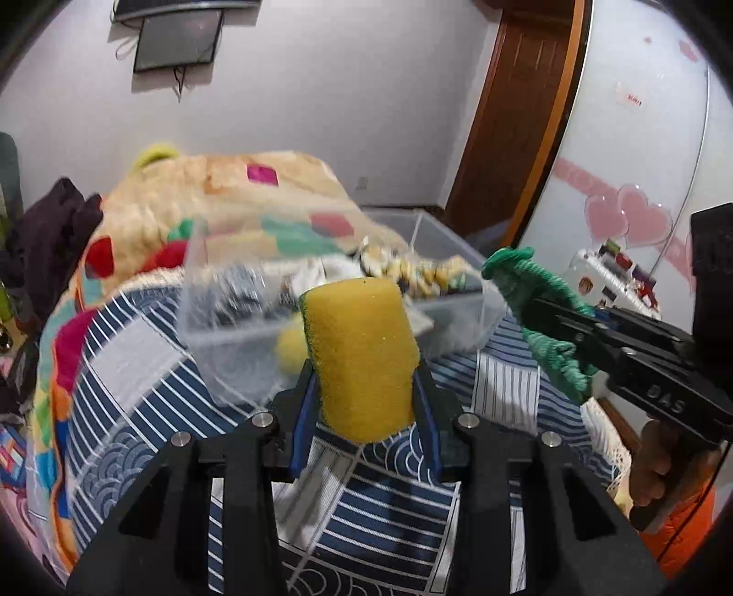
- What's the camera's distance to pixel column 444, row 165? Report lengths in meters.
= 2.122
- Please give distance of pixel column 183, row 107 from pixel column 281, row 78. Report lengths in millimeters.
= 517
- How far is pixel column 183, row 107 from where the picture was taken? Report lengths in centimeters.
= 89.5
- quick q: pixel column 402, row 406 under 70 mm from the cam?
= No
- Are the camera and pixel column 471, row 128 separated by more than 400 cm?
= No
